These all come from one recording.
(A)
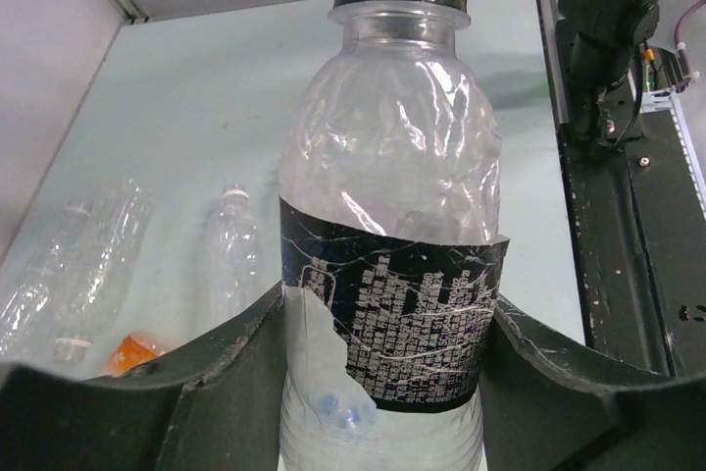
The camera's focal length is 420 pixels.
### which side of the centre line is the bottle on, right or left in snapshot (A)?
left

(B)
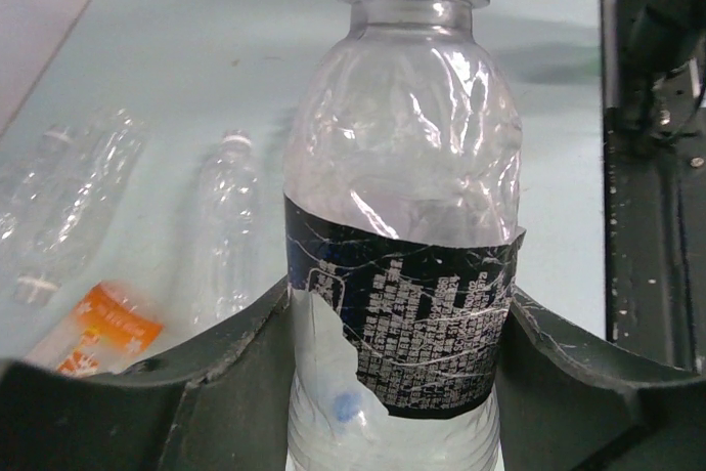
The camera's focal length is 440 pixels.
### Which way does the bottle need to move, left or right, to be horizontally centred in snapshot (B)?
right

